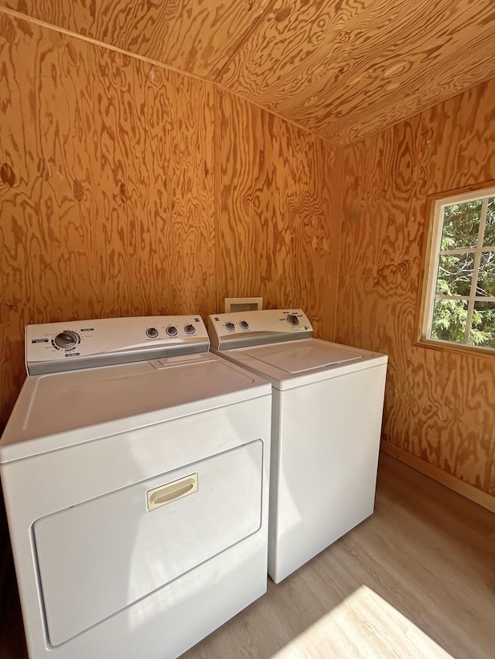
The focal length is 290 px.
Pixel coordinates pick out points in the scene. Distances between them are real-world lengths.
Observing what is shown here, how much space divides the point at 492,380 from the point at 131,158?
2.27 m

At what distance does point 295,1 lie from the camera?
1115 millimetres

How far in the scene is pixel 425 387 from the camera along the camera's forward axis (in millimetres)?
1922

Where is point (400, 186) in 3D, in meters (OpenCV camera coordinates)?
(1.03, -0.95, 1.94)

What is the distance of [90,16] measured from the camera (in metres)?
1.20

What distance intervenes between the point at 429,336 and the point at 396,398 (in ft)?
1.65

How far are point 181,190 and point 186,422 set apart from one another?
132 centimetres

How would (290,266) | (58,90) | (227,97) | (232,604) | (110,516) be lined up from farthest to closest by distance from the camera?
(290,266)
(227,97)
(58,90)
(232,604)
(110,516)

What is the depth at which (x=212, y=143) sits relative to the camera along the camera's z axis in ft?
5.57

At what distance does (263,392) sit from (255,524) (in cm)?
51

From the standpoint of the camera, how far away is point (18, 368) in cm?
135

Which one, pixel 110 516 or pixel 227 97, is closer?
pixel 110 516

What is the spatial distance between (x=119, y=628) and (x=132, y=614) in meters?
0.05

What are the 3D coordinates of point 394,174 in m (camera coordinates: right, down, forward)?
(1.00, -1.05, 1.97)

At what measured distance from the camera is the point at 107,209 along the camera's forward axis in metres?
1.46

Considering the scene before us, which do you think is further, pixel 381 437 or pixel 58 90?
pixel 381 437

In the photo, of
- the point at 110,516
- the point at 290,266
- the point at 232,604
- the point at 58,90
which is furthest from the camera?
the point at 290,266

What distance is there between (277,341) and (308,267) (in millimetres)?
787

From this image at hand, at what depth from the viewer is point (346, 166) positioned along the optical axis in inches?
89.4

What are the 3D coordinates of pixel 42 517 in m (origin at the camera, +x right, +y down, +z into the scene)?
(-0.49, 0.45, 0.70)

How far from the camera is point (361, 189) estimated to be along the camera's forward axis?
7.16 feet

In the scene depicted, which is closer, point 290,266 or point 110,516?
point 110,516

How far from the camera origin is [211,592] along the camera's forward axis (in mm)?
1023
